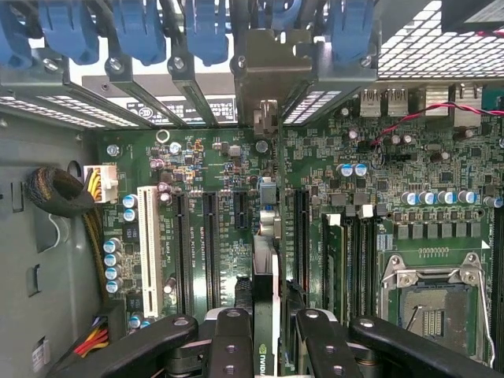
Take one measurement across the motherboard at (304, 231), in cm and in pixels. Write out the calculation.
Actual size ≈ 27.4 cm
Edges: (104, 223), (493, 240)
Apparent size = √((493 - 104)² + (240 - 223)²) = 389 px
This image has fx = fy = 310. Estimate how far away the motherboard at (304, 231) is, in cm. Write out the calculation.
Distance from the camera = focal length × actual size / apparent size = 310 × 27.4 / 389 = 21.8 cm
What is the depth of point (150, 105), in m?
0.138
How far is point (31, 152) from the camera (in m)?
0.153
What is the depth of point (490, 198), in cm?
21.6
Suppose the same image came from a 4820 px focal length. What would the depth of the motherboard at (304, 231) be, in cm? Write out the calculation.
Distance from the camera = focal length × actual size / apparent size = 4820 × 27.4 / 389 = 339.5 cm
